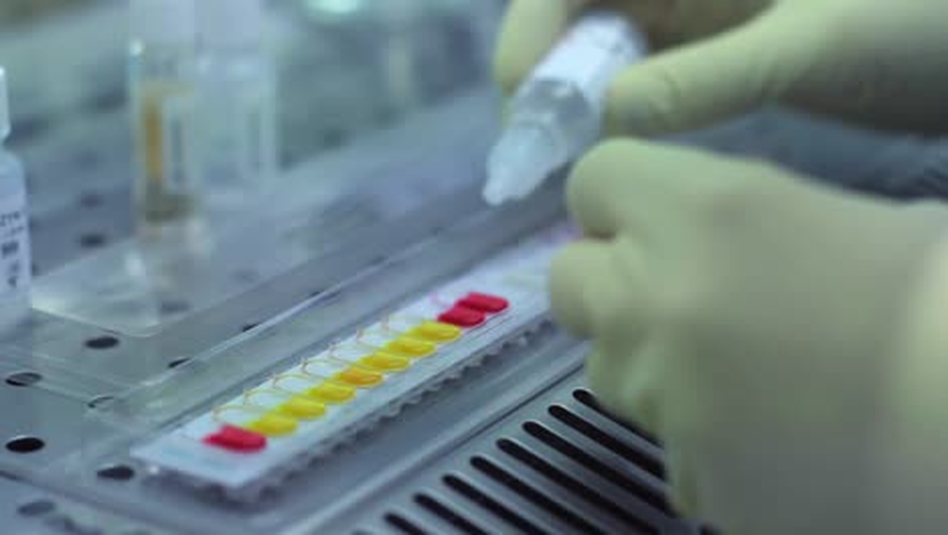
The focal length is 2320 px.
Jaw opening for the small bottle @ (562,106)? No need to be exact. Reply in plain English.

Maybe 2 cm.

